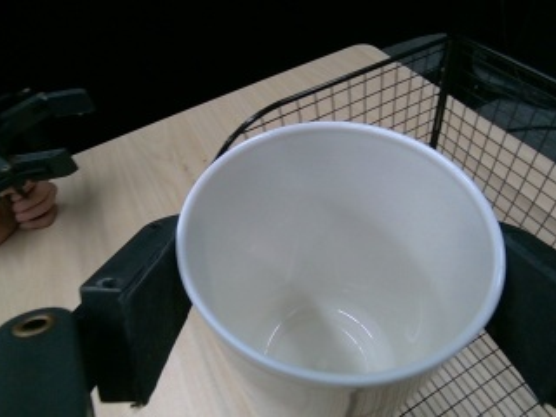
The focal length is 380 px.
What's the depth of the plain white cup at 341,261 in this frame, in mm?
124
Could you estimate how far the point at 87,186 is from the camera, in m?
0.461
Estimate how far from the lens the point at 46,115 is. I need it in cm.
39.0
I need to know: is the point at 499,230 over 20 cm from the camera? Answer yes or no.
no
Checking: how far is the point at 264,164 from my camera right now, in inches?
3.8
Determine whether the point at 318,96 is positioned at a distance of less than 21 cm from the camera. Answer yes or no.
no
